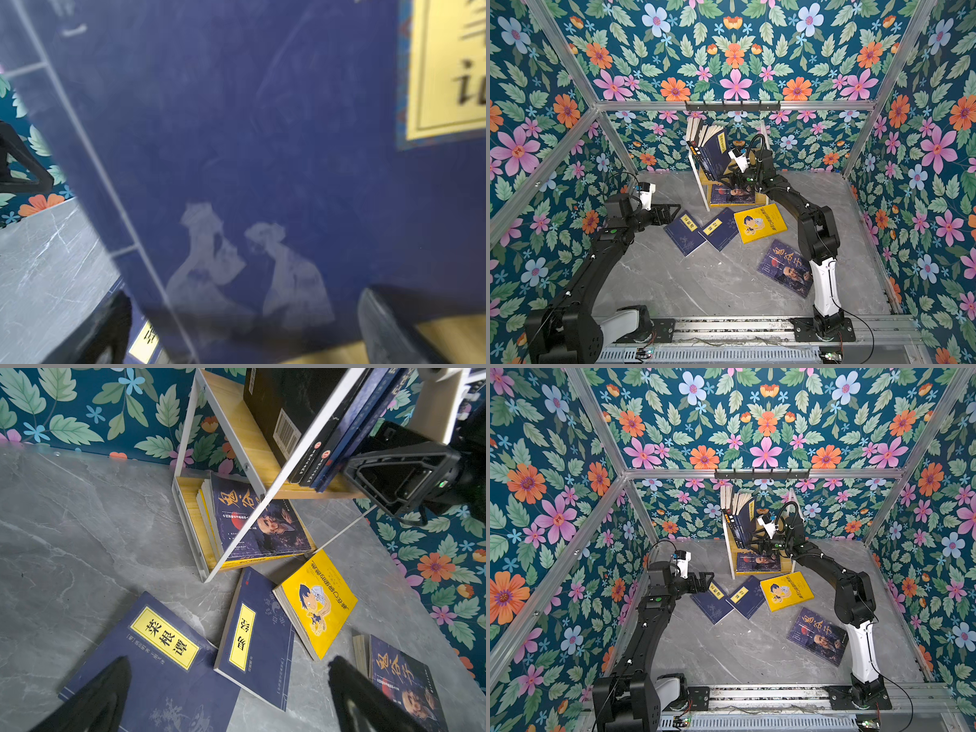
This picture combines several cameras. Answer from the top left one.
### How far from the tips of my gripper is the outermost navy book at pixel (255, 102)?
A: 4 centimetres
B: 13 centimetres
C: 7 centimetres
C

